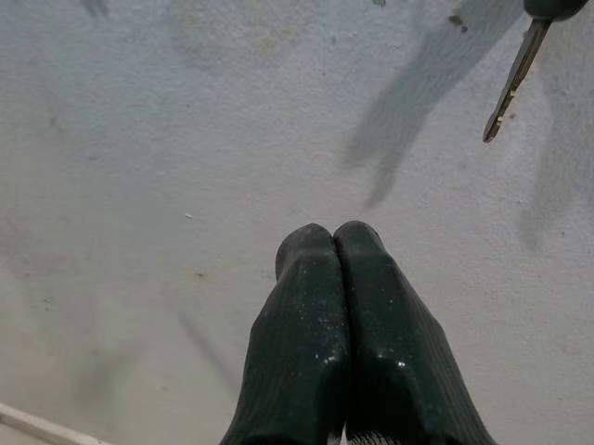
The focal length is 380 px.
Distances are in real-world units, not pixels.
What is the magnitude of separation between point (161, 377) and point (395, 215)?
1.115 ft

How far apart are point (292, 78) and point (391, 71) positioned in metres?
0.045

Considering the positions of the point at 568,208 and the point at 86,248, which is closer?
the point at 568,208

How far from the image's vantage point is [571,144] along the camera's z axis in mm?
152

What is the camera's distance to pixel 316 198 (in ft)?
0.685

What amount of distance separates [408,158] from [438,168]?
15 mm

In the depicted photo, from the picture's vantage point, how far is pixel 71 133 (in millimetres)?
236

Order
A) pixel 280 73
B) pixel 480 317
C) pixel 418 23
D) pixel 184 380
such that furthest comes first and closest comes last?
pixel 184 380, pixel 480 317, pixel 280 73, pixel 418 23

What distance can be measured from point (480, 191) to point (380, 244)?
11.2 cm

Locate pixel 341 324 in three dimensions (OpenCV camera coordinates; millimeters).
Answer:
(8, 18, 62)

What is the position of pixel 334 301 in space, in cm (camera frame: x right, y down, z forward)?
(0.7, 1.5, 6.5)

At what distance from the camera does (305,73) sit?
0.172 metres

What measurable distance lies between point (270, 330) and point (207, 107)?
6.31 inches

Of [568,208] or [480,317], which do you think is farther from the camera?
[480,317]

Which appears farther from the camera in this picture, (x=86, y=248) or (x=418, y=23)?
(x=86, y=248)

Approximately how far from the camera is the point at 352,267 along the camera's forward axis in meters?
0.075

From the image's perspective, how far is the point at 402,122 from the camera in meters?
0.171

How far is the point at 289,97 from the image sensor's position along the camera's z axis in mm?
181

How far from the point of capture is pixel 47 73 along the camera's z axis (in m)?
0.214

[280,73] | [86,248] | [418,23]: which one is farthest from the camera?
[86,248]

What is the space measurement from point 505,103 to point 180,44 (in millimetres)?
148

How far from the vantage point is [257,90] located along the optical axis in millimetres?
183

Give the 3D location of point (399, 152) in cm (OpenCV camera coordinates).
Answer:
(5.0, -3.0, 17.8)
